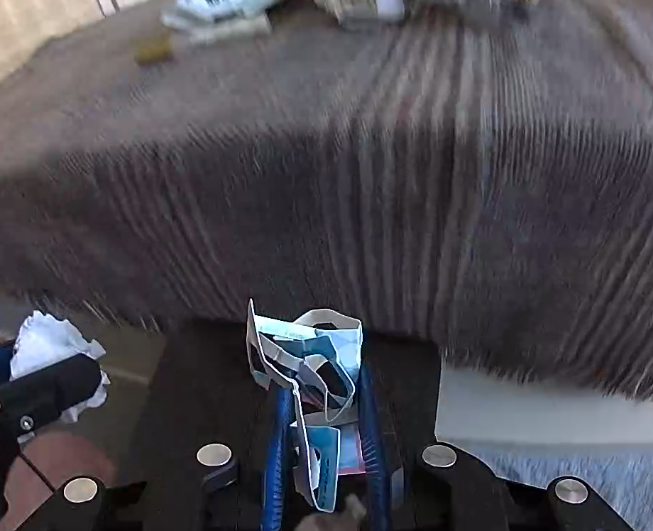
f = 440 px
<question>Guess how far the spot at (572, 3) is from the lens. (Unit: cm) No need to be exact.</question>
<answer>21 cm</answer>
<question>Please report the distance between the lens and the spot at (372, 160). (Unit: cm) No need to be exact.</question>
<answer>15 cm</answer>
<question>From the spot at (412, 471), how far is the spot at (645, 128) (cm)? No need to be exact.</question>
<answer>14 cm</answer>
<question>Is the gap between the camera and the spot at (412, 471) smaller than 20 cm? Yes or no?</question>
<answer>yes</answer>
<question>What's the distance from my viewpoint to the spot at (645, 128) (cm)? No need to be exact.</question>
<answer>12 cm</answer>
